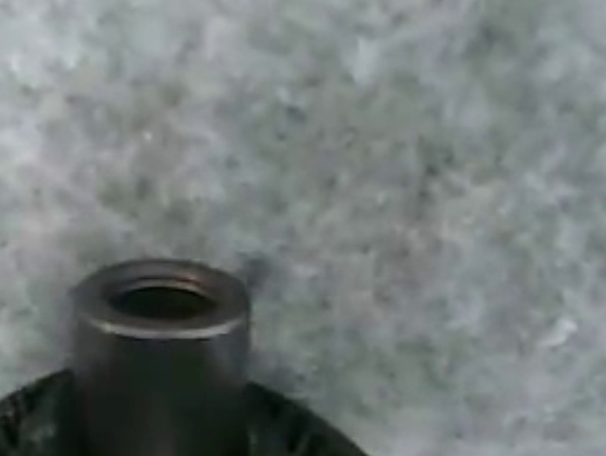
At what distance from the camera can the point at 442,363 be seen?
0.414 feet

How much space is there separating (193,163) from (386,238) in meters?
0.02

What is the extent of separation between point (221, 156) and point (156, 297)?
0.057ft

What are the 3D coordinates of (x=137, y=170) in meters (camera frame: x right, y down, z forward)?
(-0.018, -0.006, 0.116)

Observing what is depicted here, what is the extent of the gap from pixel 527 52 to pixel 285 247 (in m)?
0.03

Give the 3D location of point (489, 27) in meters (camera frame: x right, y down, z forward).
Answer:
(0.020, -0.021, 0.115)

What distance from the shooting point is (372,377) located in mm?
126

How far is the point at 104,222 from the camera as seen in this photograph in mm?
118

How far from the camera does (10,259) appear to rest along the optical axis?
0.12 meters

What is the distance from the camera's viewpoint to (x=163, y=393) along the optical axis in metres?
0.11

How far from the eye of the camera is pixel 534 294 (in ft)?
0.41

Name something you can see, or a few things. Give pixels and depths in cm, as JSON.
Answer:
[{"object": "dark metal sleeve", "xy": [156, 384], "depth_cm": 10.5}]

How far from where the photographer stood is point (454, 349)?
0.413ft

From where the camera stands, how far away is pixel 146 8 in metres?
0.11
